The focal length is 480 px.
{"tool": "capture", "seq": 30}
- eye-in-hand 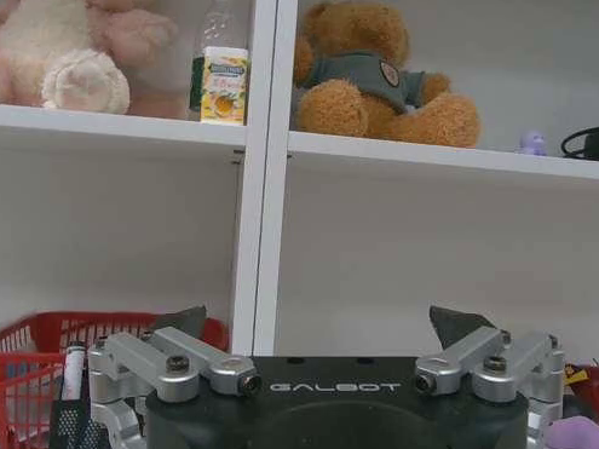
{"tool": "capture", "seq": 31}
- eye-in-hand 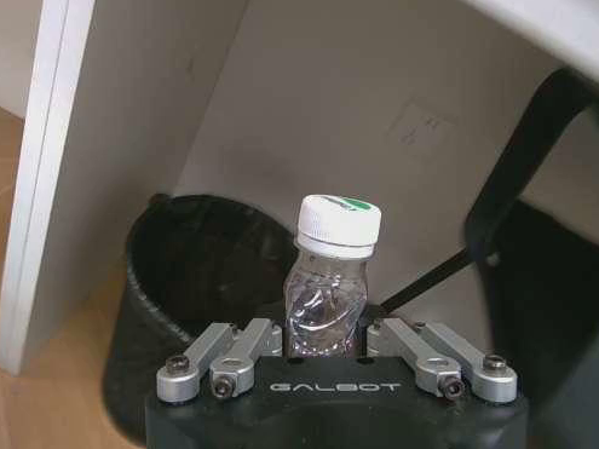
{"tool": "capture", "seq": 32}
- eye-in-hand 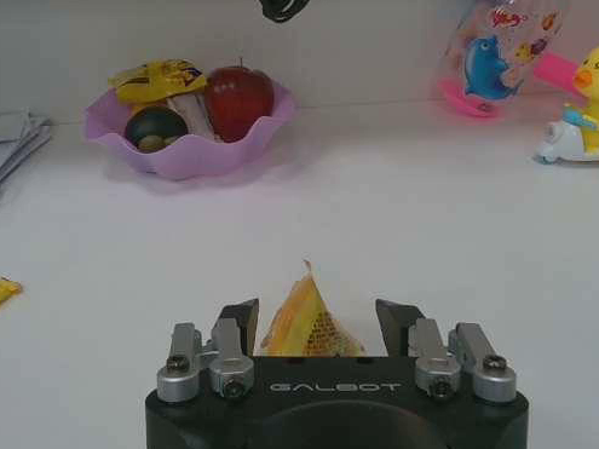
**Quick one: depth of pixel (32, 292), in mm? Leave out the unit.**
337

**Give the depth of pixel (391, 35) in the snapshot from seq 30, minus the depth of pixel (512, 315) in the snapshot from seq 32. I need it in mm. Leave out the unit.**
261

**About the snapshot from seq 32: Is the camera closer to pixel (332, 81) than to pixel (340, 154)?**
no

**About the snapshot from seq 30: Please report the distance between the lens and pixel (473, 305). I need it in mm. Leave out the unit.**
728

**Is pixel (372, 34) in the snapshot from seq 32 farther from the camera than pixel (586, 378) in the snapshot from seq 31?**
yes

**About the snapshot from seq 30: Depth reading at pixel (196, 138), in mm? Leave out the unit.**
419

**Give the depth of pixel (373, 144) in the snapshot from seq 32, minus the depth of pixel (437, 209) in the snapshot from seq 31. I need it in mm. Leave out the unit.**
-327

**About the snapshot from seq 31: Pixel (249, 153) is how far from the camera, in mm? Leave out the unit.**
856

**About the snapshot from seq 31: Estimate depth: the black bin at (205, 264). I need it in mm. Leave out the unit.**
623

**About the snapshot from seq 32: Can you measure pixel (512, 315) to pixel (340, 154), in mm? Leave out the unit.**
256

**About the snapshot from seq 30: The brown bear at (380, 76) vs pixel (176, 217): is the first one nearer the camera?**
yes

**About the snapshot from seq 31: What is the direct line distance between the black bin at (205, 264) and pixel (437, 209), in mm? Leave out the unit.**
444

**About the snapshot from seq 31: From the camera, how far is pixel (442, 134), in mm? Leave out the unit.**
779

